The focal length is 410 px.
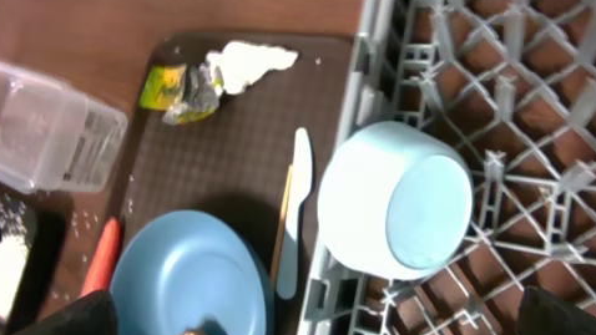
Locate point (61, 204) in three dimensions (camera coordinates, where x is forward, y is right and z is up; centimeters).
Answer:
(57.5, -32.6, -5.2)

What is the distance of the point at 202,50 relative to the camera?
0.507 metres

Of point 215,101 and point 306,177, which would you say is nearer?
point 306,177

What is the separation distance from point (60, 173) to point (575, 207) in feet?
1.719

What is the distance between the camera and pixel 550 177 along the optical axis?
0.312 meters

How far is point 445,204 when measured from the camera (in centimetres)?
27.3

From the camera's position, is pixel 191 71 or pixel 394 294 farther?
pixel 191 71

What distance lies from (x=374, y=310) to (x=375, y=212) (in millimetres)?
133

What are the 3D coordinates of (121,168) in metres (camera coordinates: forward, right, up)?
(0.532, -0.226, -0.002)

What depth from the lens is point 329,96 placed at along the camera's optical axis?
1.380 feet

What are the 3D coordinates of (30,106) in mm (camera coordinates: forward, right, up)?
(648, -413, 95)

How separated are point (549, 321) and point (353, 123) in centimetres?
23.8

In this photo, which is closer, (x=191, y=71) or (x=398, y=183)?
(x=398, y=183)

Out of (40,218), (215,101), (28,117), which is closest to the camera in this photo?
(215,101)

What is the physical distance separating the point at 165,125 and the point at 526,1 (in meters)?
0.412

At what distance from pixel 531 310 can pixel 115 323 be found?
8.9 cm

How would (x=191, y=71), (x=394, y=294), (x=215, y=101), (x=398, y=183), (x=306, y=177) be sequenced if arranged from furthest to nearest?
(x=191, y=71) > (x=215, y=101) > (x=306, y=177) > (x=394, y=294) > (x=398, y=183)

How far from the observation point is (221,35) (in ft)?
1.639

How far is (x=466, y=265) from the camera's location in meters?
0.333

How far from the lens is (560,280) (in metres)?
0.298

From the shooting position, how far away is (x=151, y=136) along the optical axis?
0.521 m

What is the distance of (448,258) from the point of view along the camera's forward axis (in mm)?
281
